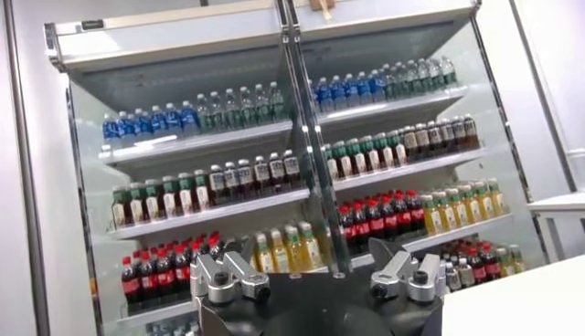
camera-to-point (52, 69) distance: 1.94 meters
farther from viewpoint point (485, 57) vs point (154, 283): point (485, 57)
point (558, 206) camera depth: 1.22 meters
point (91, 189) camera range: 1.25 meters
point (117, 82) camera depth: 1.40 meters
